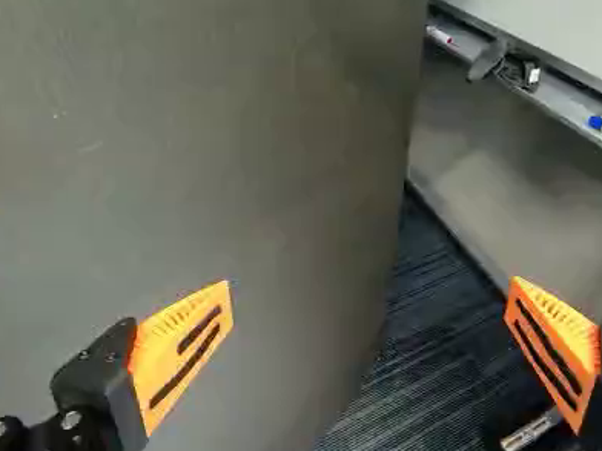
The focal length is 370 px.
Question: How far away from the viewer does the spot at (281,441) sit? Use cm. A rough figure will do.
Answer: 66 centimeters.

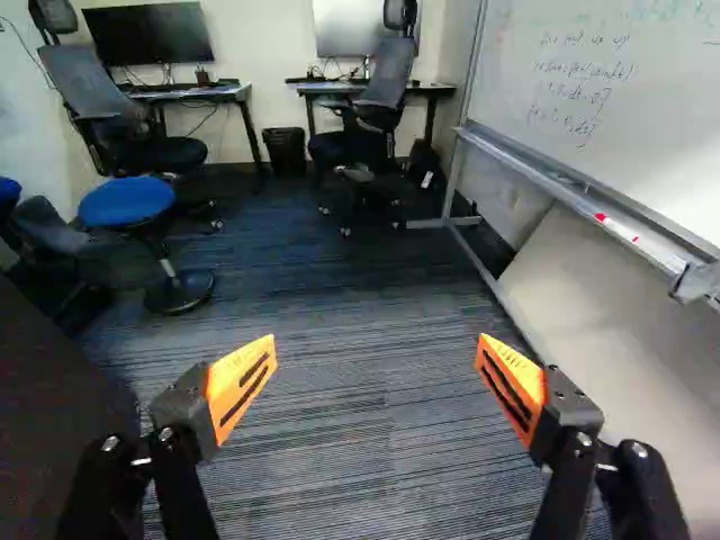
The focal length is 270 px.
Question: How far away from the viewer does the spot at (514,60) sit? Use cm. A rough figure will do.
Answer: 102 centimeters.

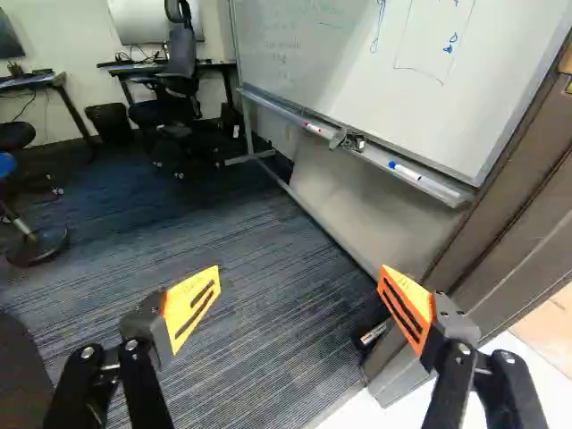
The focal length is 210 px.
Question: How far away from the viewer does the spot at (384,221) sit? Use cm. A rough figure will do.
Answer: 108 centimeters.

